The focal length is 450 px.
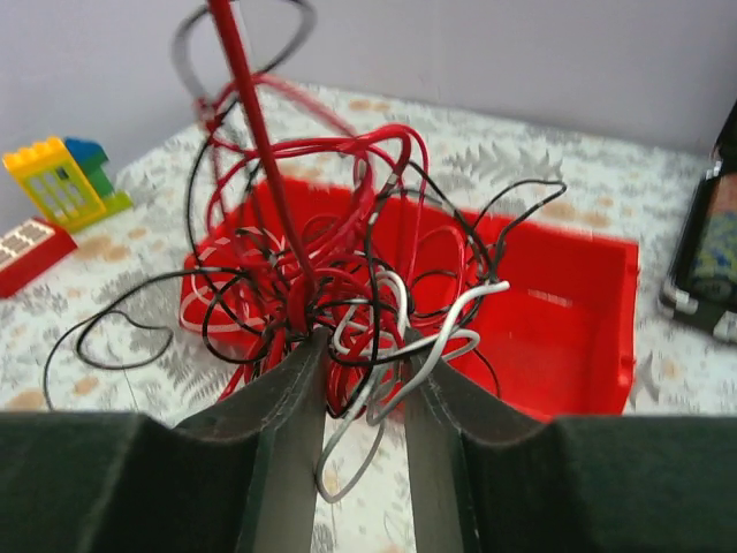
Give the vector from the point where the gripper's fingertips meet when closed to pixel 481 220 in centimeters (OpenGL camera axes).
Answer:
(10.0, 7.2, -24.7)

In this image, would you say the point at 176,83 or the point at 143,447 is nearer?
the point at 143,447

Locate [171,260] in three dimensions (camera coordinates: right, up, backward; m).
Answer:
(-0.230, 0.024, -0.524)

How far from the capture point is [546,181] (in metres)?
0.557

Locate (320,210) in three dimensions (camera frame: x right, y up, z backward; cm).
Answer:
(-5.0, 7.4, -47.2)

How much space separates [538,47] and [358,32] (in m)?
0.279

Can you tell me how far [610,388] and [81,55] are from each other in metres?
0.764

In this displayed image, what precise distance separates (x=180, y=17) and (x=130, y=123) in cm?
18.7

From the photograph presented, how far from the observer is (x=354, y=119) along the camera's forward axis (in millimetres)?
715

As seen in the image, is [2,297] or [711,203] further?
[2,297]

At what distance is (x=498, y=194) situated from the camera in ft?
1.795

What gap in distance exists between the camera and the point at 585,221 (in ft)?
1.644

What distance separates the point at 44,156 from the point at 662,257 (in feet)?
2.238

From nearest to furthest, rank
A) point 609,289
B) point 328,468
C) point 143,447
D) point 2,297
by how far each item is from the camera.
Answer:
point 143,447, point 328,468, point 609,289, point 2,297

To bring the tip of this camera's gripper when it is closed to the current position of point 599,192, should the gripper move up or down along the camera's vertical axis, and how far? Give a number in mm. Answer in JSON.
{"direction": "up", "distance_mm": 124}

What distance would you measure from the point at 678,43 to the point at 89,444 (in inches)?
26.06

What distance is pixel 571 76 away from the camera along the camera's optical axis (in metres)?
0.585

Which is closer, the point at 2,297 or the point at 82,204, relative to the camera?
the point at 2,297

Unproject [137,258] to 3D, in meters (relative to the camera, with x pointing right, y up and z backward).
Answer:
(-0.274, 0.027, -0.533)

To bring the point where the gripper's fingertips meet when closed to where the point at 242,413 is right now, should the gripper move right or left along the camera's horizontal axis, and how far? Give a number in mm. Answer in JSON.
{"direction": "left", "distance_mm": 21}

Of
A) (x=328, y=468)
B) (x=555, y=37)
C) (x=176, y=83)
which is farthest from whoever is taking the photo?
(x=176, y=83)

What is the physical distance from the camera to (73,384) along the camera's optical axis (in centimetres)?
41.8

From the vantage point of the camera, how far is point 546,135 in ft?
2.064

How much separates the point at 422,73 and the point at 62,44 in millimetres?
505

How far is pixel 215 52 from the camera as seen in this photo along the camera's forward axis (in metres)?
0.792

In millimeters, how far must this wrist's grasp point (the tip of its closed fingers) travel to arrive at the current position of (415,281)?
294

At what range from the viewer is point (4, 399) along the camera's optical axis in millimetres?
414
